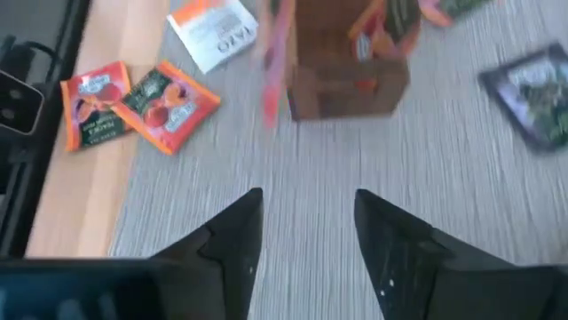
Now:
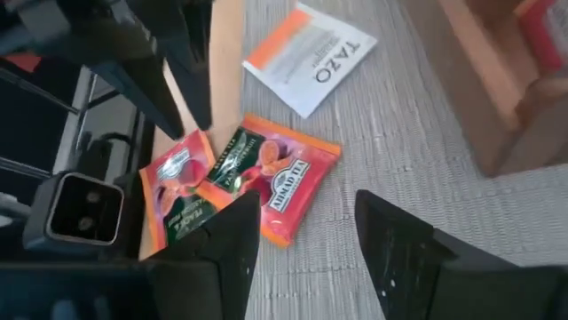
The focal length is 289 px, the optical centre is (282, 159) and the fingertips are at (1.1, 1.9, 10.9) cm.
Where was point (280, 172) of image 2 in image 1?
[176, 107]
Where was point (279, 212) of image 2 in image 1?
[170, 133]
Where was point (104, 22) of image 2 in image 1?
out of view
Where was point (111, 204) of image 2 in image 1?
[31, 103]
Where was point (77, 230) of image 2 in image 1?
[0, 117]
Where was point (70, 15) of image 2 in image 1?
out of view
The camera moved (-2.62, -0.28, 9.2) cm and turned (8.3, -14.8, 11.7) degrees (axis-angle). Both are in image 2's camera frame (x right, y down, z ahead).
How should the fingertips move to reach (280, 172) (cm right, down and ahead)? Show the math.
Same point in image 1: (176, 107)
Lens distortion: small
With the camera's turn undone = (176, 107) rotated by (-8.3, 14.8, -11.7) degrees = (252, 165)
Disparity in x = 252 - 280 = -28 px
Pixels from centre = 252 - 282 = -30 px
Depth = (focal length * move right - pixels from centre * move ahead) / disparity = (289 * (-2.62) - (-30) * 9.2) / (-28) = (-757.18 - (-276)) / (-28) = -481.18 / (-28) = 17.2 cm
Right of the camera = (x - centre x) * depth / focal length = (280 - 282) * 17.2 / 289 = -0.1 cm
Down from the camera = (y - centre y) * depth / focal length = (172 - 159) * 17.2 / 289 = 0.8 cm
Offset = (right, down, depth) - fingertips = (-0.1, 0.8, 17.2) - (1.1, 1.9, 10.9) = (-1.2, -1.1, 6.3) cm
Would closing now pinch that exact spot? no
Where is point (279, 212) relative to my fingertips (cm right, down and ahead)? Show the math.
Same point in image 1: (170, 133)
Lens distortion: small
With the camera's turn undone = (170, 133) rotated by (-8.3, 14.8, -11.7) degrees = (251, 190)
Disparity in x = 251 - 279 = -28 px
Pixels from centre = 251 - 282 = -31 px
Depth = (focal length * move right - pixels from centre * move ahead) / disparity = (289 * (-2.62) - (-31) * 9.2) / (-28) = (-757.18 - (-285.2)) / (-28) = -471.98 / (-28) = 16.9 cm
Right of the camera = (x - centre x) * depth / focal length = (279 - 282) * 16.9 / 289 = -0.2 cm
Down from the camera = (y - centre y) * depth / focal length = (212 - 159) * 16.9 / 289 = 3.1 cm
Offset = (right, down, depth) - fingertips = (-0.2, 3.1, 16.9) - (1.1, 1.9, 10.9) = (-1.3, 1.2, 6.0) cm
Would closing now pinch that exact spot? no
